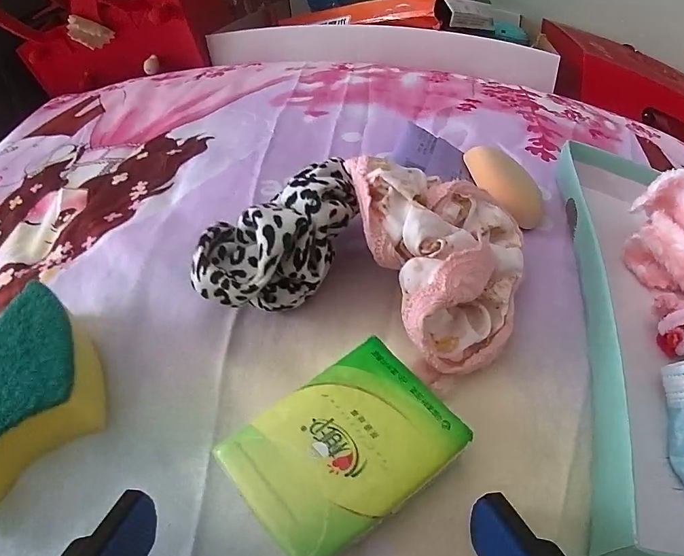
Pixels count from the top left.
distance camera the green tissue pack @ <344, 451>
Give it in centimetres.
10.7 cm.
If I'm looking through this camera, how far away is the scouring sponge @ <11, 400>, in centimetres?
11.3 cm.
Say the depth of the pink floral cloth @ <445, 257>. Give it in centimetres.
14.0 cm.
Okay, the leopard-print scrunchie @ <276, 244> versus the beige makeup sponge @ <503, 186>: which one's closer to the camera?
The leopard-print scrunchie.
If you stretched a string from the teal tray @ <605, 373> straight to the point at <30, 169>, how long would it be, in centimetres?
42.5 cm.
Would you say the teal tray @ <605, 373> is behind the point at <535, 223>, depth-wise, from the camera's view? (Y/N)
N.
